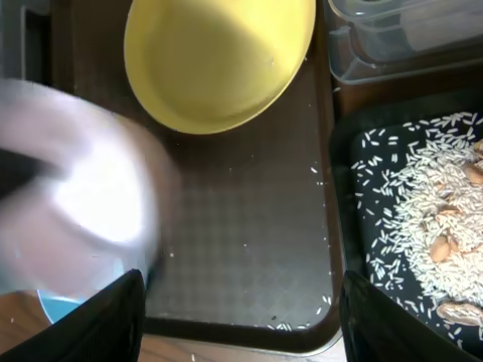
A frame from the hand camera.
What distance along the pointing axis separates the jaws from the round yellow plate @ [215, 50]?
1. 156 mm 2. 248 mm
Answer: 2.
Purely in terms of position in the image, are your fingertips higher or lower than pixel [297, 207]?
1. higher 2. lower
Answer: 2.
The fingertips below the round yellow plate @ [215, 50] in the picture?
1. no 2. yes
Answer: 2.
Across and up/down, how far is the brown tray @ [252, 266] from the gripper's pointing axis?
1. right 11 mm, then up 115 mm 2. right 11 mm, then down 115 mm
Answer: 2.
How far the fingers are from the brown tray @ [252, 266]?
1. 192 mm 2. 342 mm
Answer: 1.
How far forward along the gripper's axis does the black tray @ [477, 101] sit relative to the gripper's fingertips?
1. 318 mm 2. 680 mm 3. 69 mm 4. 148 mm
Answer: 4.
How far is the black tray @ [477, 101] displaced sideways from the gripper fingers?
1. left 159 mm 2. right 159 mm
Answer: 2.
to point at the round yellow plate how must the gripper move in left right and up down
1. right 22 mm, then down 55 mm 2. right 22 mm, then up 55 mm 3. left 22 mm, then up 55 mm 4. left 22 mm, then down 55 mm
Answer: 3.
